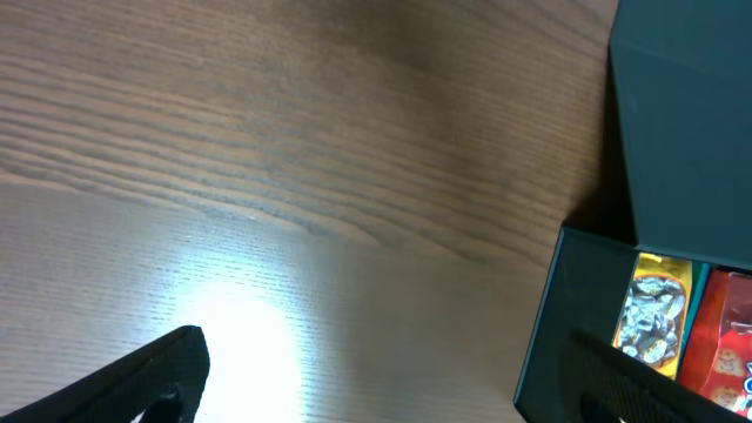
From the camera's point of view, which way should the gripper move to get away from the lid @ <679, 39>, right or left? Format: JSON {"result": "left"}
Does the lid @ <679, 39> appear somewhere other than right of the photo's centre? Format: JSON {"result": "no"}
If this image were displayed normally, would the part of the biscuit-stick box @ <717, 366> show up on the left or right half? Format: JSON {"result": "right"}
